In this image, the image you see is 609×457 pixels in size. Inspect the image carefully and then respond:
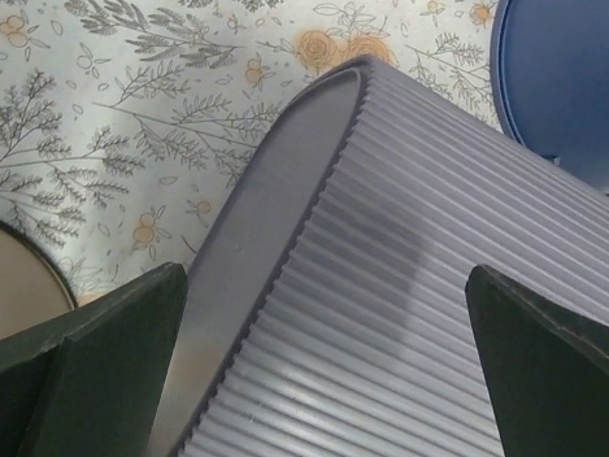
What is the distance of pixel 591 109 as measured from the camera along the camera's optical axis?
352mm

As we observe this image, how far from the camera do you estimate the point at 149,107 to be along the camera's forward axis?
0.331 metres

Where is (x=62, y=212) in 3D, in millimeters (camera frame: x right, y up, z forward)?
(-149, 10, 321)

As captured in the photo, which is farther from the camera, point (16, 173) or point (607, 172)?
point (607, 172)

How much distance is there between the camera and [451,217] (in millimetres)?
174

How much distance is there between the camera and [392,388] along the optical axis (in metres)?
0.168

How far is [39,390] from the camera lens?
0.079 metres

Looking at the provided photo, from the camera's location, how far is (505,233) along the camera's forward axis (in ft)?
0.593

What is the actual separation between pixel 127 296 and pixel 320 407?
77 mm

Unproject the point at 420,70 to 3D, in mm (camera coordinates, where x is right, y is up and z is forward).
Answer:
(92, 126, 393)

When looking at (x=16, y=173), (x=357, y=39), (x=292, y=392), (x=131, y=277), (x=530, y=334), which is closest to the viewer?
(x=530, y=334)

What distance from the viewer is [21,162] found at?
31.1cm

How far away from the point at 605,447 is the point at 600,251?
142 millimetres

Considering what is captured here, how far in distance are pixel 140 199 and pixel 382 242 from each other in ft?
0.709

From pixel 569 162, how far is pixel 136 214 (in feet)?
1.113

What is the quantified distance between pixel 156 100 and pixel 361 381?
242 mm

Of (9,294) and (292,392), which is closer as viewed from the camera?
(292,392)

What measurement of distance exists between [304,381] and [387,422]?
0.110 ft

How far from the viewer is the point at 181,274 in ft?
0.492

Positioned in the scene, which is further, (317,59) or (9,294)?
(317,59)

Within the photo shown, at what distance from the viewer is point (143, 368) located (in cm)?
12.0

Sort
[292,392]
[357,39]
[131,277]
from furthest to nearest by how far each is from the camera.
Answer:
[357,39], [131,277], [292,392]

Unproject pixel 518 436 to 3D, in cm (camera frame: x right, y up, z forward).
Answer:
(4.6, -4.5, 10.7)
